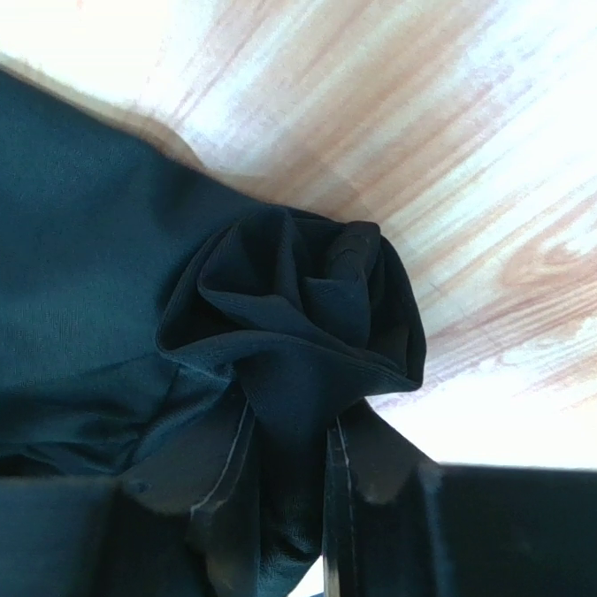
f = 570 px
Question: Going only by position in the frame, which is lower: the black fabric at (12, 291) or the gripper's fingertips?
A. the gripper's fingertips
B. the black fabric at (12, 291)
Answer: A

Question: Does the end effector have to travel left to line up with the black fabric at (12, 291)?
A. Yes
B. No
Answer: A

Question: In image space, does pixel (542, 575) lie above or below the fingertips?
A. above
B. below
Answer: B

